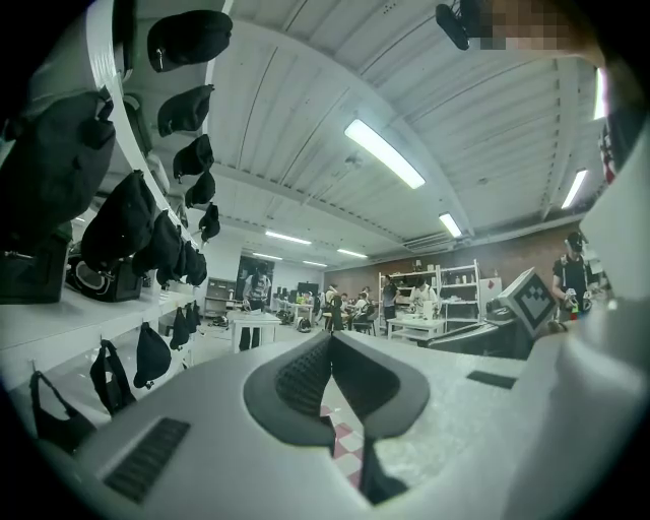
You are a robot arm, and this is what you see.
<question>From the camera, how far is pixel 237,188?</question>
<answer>Around 2.46 metres</answer>
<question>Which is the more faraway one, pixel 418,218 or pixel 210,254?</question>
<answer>Pixel 210,254</answer>
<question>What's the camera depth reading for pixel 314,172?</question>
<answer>Around 2.11 metres</answer>
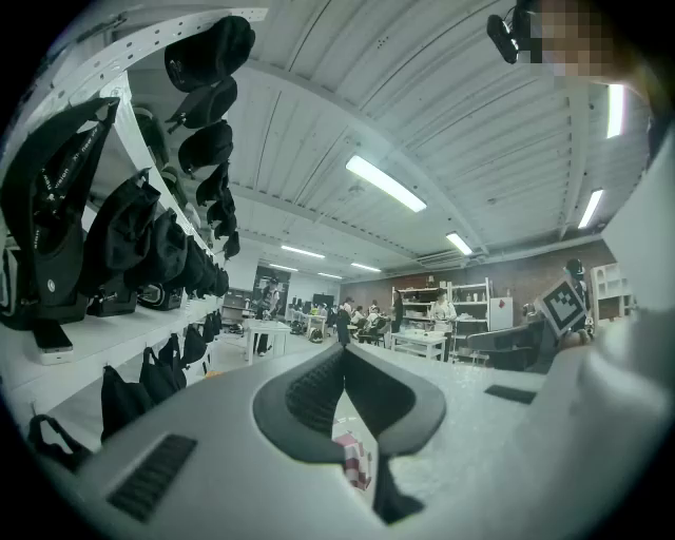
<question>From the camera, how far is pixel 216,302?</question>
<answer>Around 1.43 metres</answer>
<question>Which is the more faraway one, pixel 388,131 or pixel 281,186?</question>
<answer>Pixel 281,186</answer>
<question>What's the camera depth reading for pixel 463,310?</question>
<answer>Around 3.44 metres</answer>
